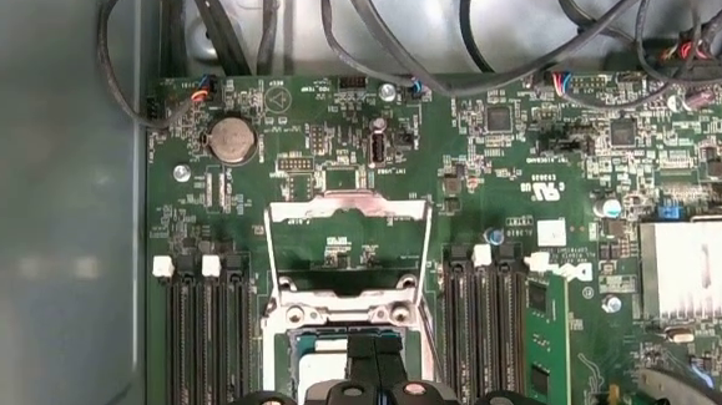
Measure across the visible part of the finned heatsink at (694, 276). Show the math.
Physical span ≈ 4.1 cm
Opposite edges: (692, 222), (696, 317)
Apparent span = √((696 - 692)² + (317 - 222)²) = 95 px
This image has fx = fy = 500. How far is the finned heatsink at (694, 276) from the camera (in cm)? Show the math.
Distance = focal length × physical span / apparent span = 500 × 4.1 / 95 = 21.6 cm
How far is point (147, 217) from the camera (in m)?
0.224
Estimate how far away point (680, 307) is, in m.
0.215
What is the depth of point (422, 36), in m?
0.244
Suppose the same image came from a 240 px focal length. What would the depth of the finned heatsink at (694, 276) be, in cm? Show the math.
Distance = focal length × physical span / apparent span = 240 × 4.1 / 95 = 10.4 cm
